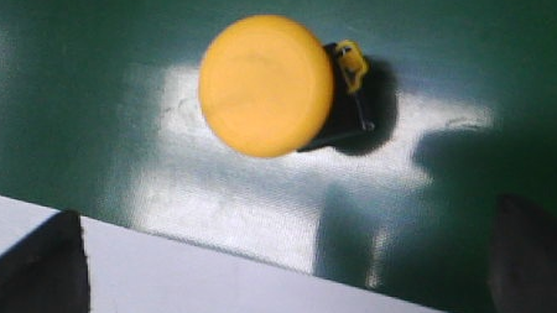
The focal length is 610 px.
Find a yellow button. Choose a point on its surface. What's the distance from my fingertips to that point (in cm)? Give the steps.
Where the fingertips would meet: pixel (298, 250), depth ~ 11.7 cm
Yellow button: pixel (265, 92), depth ~ 15.7 cm
Forward = object depth - fingertip depth = 15.7 - 11.7 = 4.0 cm
Right of the fingertips ~ -0.7 cm
Down from the fingertips ~ -3.0 cm
Straight-line distance = sqrt(forward**2 + right**2 + down**2) = sqrt(4.0**2 + (-0.7)**2 + (-3.0)**2) = 5.0 cm
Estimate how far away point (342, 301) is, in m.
0.29
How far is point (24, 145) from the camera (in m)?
0.27
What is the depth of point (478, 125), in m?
0.21
